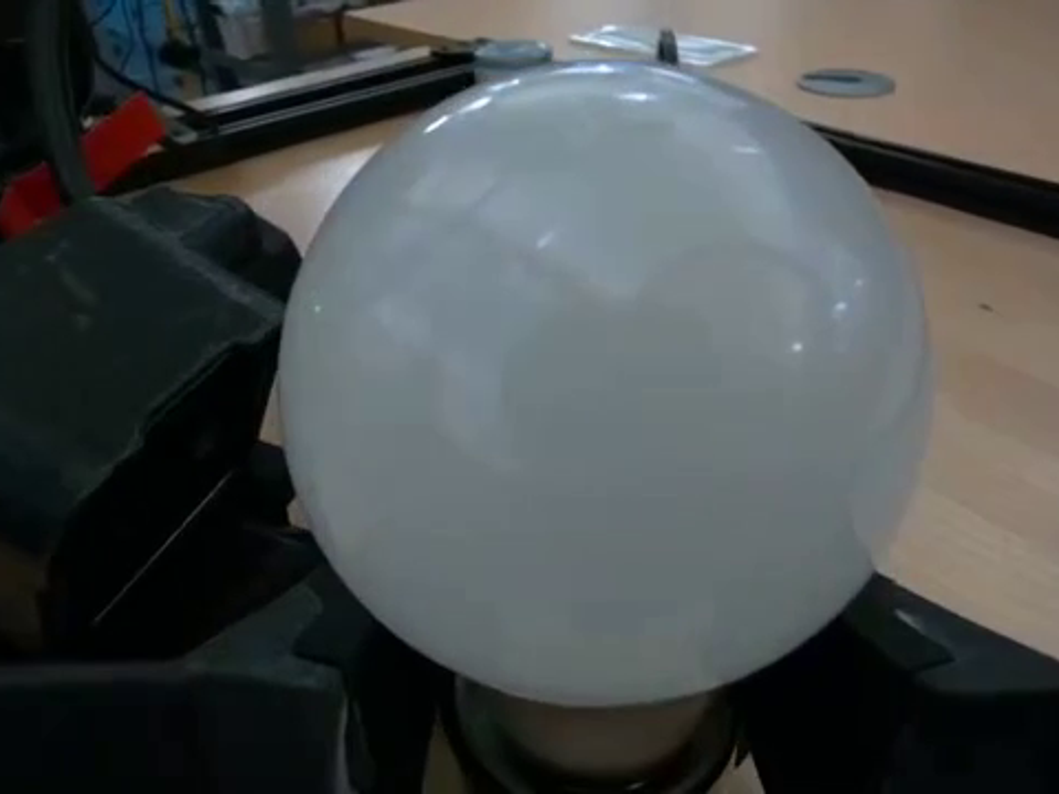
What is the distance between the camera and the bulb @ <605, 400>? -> approx. 55 mm
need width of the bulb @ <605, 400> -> approx. 57 mm
